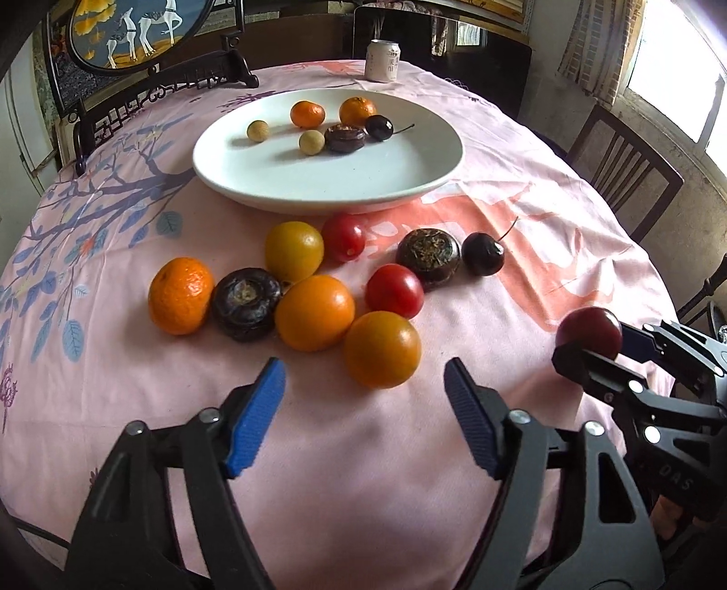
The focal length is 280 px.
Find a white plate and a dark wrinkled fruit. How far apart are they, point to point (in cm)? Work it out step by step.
White plate: at (268, 174), depth ≈ 21.8 cm
Dark wrinkled fruit: at (427, 250), depth ≈ 16.0 cm
Difference across the image ≈ 14.2 cm
Depth difference = 21.8 − 16.0 = 5.8 cm
Straight-line distance = √(difference across the image² + depth difference²) = √(14.2² + 5.8²) = 15.3 cm
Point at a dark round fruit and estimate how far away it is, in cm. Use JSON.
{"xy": [246, 297], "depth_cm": 13.6}
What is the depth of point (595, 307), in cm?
10.7
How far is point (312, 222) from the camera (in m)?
0.196
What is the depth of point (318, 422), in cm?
12.2
